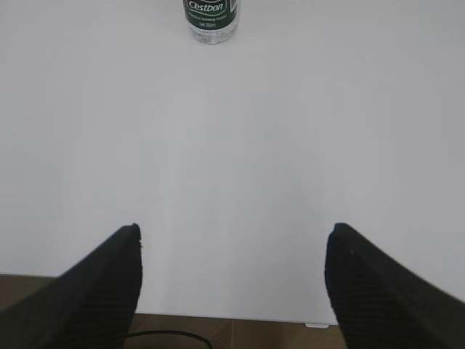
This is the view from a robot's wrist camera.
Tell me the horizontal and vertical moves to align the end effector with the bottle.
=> Jog 0.013 m to the left and 0.054 m up.
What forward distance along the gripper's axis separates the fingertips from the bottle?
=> Estimated 0.301 m.
